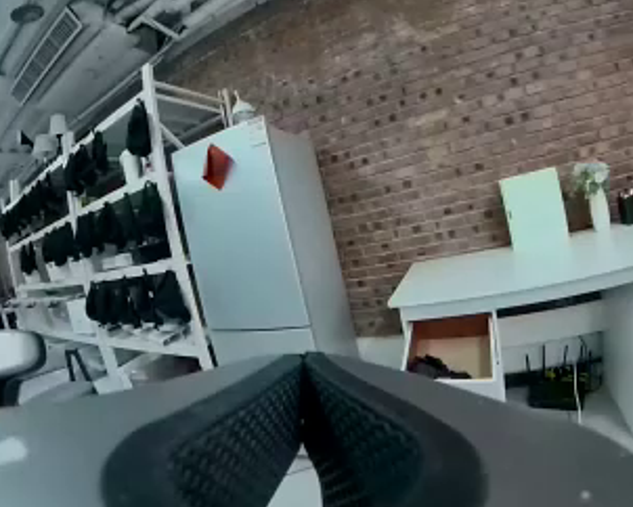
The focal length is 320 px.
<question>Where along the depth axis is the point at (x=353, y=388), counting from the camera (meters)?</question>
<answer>0.1 m.</answer>
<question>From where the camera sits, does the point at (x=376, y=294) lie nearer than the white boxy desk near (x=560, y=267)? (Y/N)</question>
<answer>N.</answer>
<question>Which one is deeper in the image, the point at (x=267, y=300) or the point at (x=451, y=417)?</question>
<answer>The point at (x=267, y=300).</answer>
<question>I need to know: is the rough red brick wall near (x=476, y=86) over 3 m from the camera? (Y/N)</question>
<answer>N.</answer>
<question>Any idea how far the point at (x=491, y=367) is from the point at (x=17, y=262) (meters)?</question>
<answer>3.9 m.</answer>
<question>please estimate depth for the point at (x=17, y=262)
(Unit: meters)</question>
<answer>2.5 m.</answer>
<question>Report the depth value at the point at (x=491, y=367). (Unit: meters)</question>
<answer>0.9 m.</answer>
